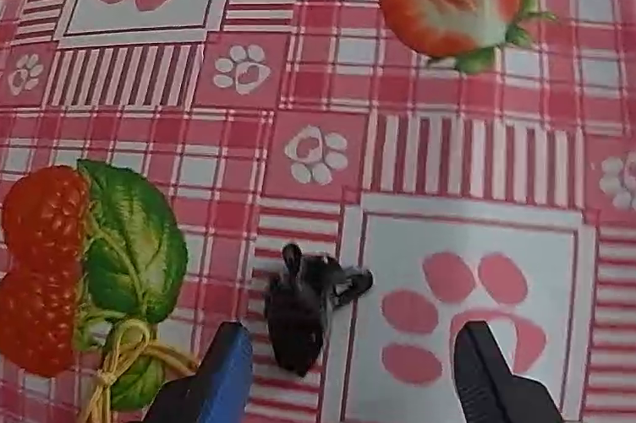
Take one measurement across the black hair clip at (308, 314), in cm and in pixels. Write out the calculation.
Actual size: about 3.5 cm
Edges: (288, 370), (331, 256)
Size in the image = sqrt((331 - 288)^2 + (370 - 256)^2) = 122 px
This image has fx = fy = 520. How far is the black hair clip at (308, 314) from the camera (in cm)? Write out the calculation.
Distance = focal length * actual size / size in the image = 520 * 3.5 / 122 = 14.9 cm
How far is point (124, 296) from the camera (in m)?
0.155
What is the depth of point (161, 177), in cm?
16.1
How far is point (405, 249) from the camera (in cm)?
14.8
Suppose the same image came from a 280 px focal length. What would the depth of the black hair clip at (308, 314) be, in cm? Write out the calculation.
Distance = focal length * actual size / size in the image = 280 * 3.5 / 122 = 8.0 cm
